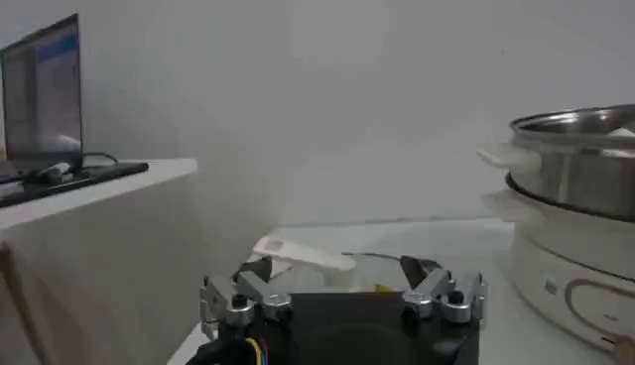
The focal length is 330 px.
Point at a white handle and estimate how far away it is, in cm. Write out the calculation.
Pixel: (506, 156)
Edge pixels: (477, 149), (541, 164)
Span in the image = sqrt((541 - 477)^2 + (164 - 149)^2) = 66 px
Actual span: about 7.2 cm
Distance from the camera = focal length * actual span / span in the image = 330 * 7.2 / 66 = 36.0 cm
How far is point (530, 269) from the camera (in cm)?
38.0
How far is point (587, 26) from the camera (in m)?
0.576
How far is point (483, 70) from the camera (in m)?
0.628
